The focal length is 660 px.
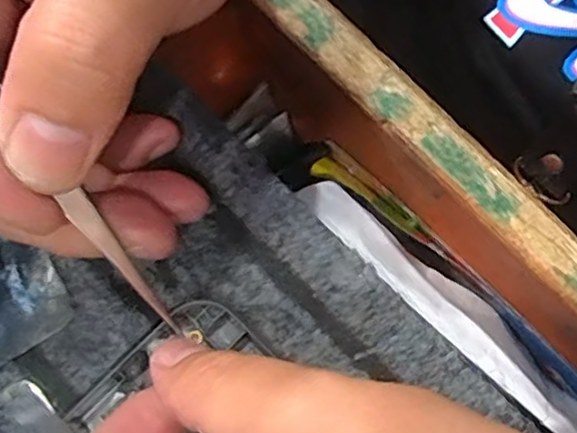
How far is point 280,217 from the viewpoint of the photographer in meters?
0.206

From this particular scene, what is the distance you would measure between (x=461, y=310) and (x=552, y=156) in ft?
0.257

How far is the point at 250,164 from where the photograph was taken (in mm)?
211

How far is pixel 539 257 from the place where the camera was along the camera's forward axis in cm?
19.7

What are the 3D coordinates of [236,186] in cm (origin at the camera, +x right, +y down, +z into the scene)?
(-1.5, -0.9, 20.9)

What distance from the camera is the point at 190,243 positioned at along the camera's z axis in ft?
0.679

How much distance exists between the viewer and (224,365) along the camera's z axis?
0.159 m

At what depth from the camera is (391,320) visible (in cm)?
19.5

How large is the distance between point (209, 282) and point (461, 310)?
10.7 centimetres

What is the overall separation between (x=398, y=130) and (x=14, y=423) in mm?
147

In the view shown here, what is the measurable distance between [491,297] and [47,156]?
18.1 cm

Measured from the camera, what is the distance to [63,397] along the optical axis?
0.663 ft

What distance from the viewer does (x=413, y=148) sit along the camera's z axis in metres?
0.210

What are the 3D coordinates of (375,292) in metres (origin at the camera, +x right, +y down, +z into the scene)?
(0.027, 0.023, 0.197)

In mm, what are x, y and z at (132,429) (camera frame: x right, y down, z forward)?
(-39, 54, 168)

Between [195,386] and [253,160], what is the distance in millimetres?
78

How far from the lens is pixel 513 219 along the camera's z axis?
0.200 metres
